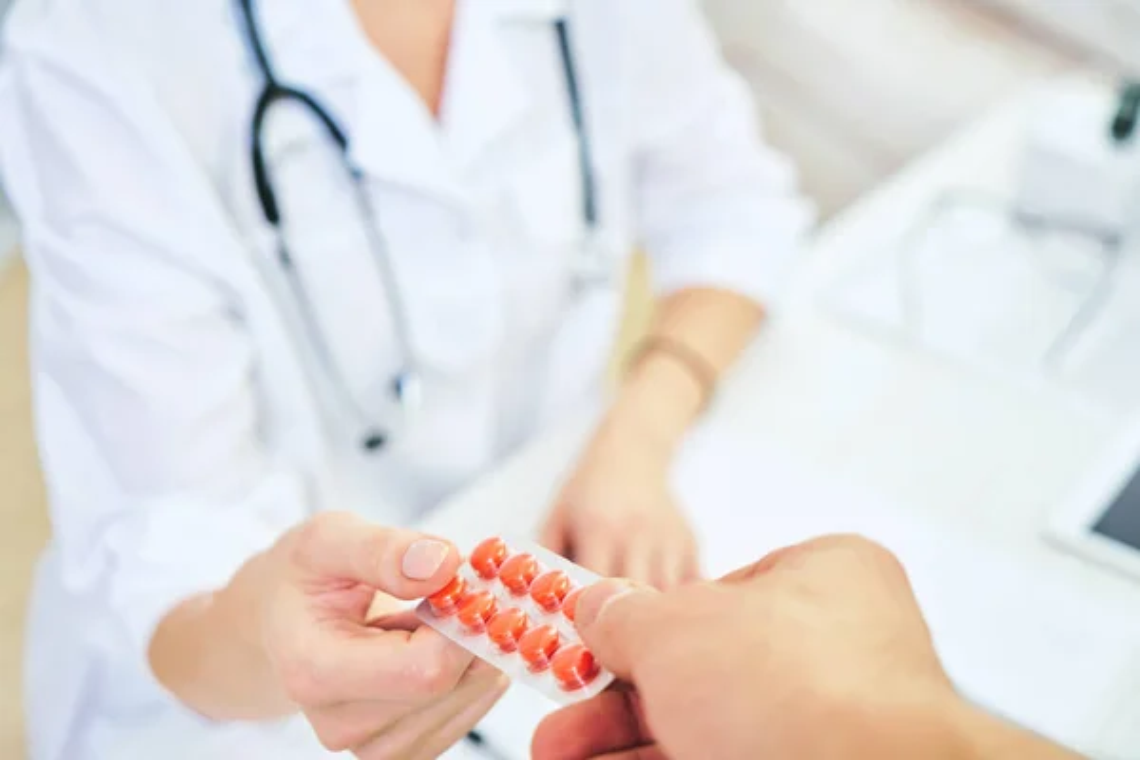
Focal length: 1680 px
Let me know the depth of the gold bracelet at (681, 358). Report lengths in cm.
around 105.7 cm
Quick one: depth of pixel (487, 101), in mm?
around 984 mm
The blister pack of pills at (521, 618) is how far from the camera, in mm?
around 652 mm
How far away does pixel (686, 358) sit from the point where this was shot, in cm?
around 105.3 cm
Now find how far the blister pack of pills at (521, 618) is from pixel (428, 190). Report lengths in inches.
around 14.6 in
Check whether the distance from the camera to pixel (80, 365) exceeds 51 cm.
yes
